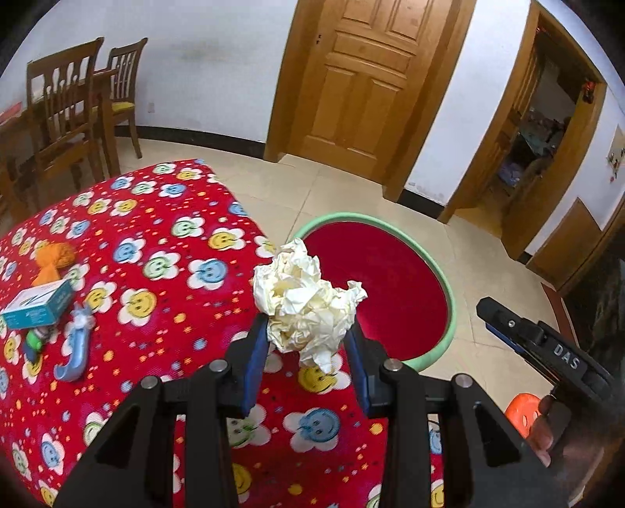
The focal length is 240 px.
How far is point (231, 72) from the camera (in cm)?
116.8
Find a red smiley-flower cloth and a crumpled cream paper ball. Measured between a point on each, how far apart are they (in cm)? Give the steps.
Red smiley-flower cloth: at (156, 274), depth ≈ 19.1 cm
Crumpled cream paper ball: at (304, 305), depth ≈ 9.7 cm
Difference across the image ≈ 14.0 cm
Depth difference = 19.1 - 9.7 = 9.4 cm
Total distance = √(difference across the image² + depth difference²) = √(14.0² + 9.4²) = 16.9 cm
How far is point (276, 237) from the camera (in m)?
1.089
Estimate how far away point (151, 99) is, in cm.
132.2
